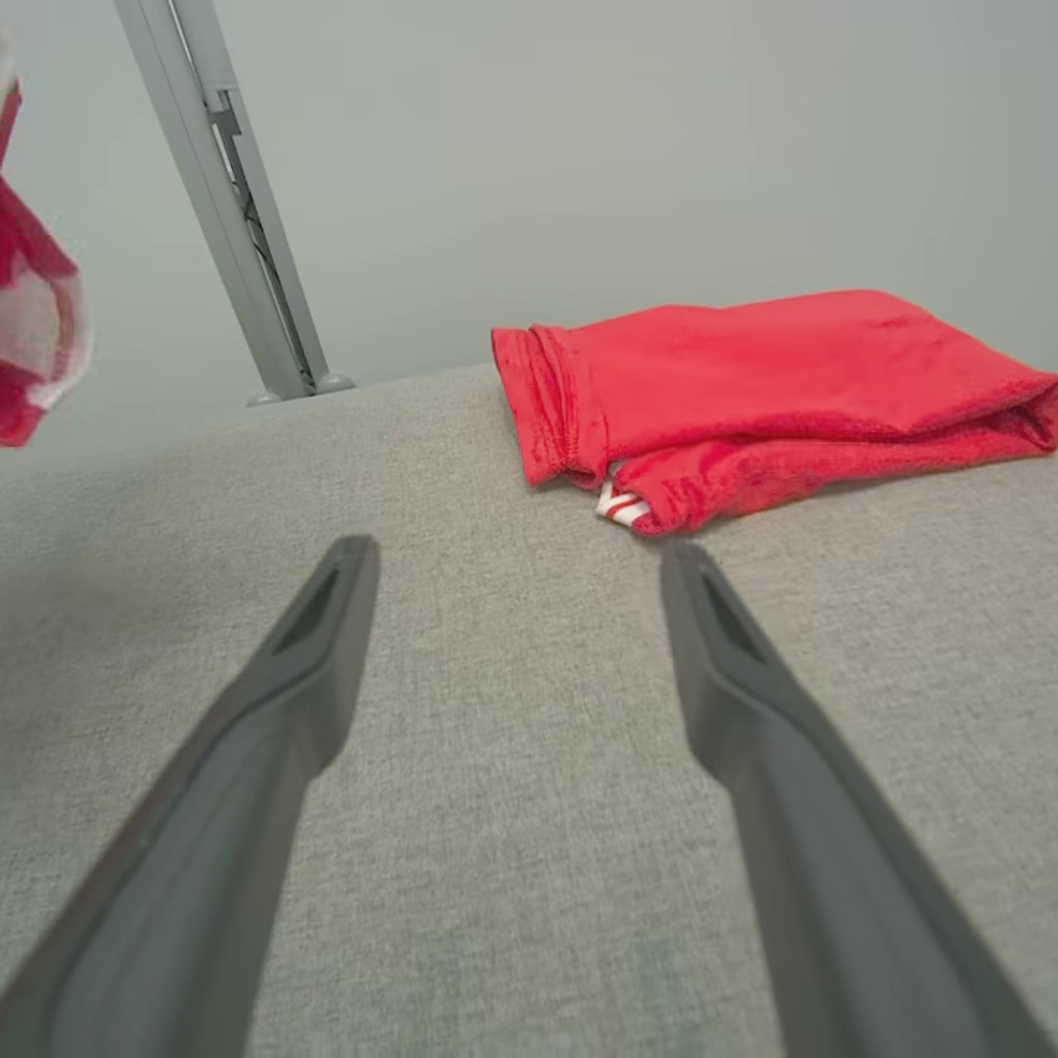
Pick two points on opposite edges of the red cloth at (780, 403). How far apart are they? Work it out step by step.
Real size ≈ 20.8 cm
Edge pixels: (519, 440), (1030, 369)
Apparent size = sqrt((1030 - 519)^2 + (440 - 369)^2) = 516 px
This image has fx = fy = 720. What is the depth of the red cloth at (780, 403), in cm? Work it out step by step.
Distance from the camera = focal length * real size / apparent size = 720 * 20.8 / 516 = 29.0 cm
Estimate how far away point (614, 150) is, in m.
0.618
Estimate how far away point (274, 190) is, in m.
0.611
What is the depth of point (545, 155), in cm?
61.5
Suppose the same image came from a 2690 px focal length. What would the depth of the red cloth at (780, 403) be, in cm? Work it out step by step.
Distance from the camera = focal length * real size / apparent size = 2690 * 20.8 / 516 = 108.4 cm
